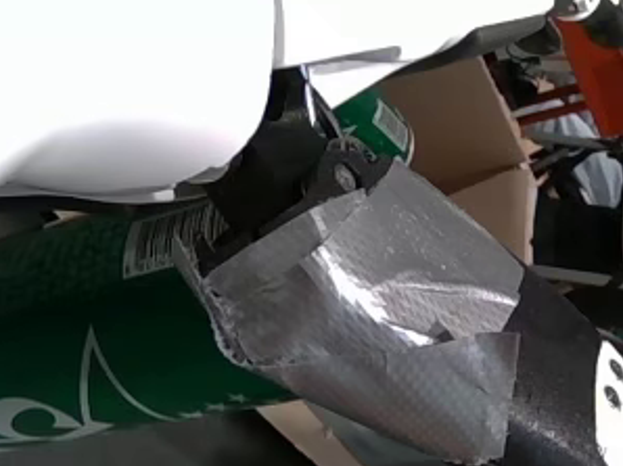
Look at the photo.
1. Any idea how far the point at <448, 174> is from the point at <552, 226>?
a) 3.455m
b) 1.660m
b
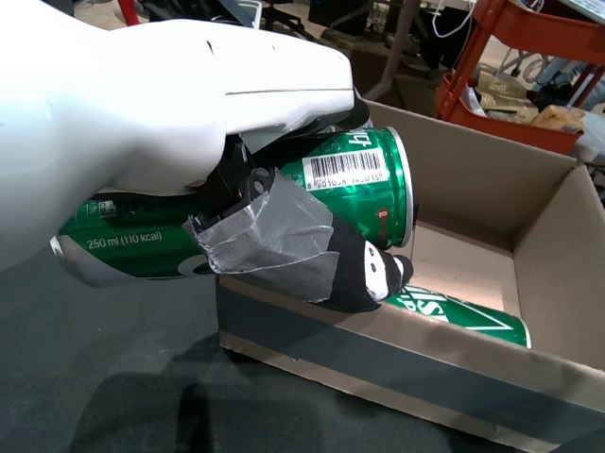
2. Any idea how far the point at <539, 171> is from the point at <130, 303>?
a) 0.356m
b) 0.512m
a
